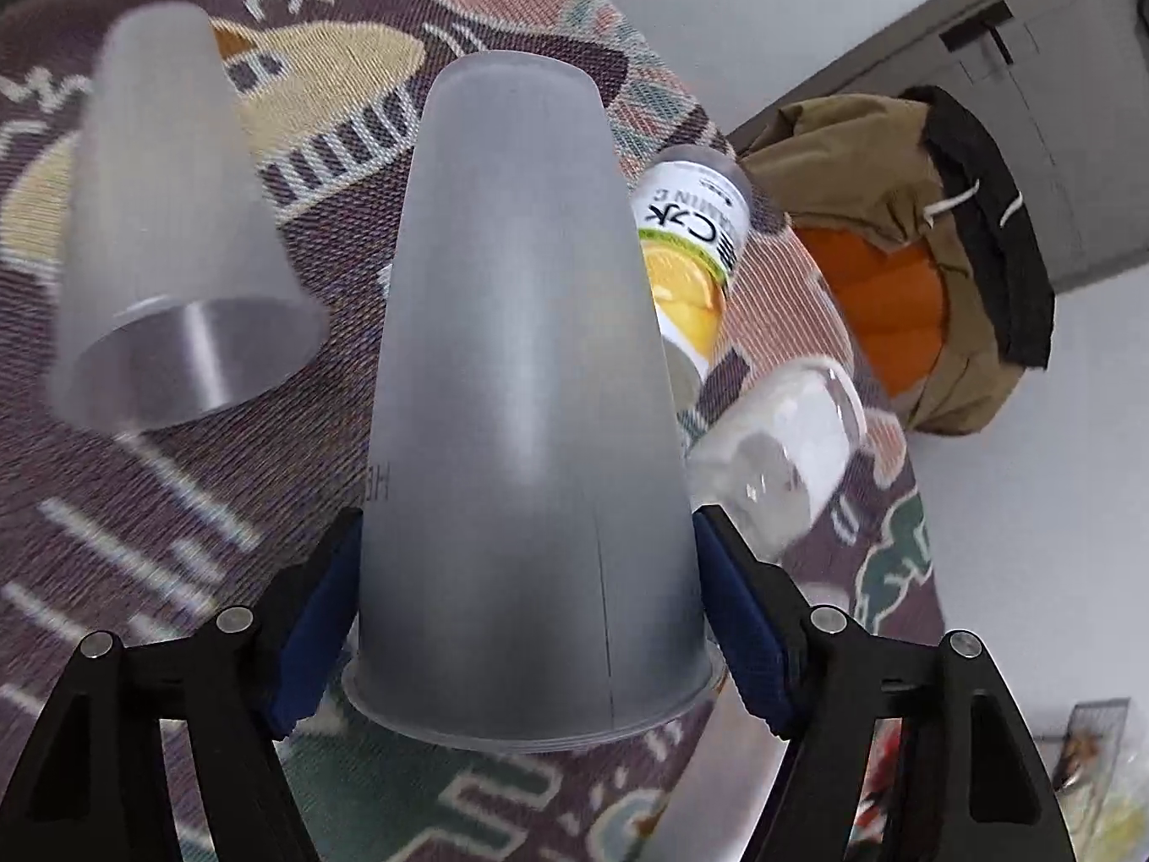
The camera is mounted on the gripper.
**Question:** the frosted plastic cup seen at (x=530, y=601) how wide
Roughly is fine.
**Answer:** 7 centimeters

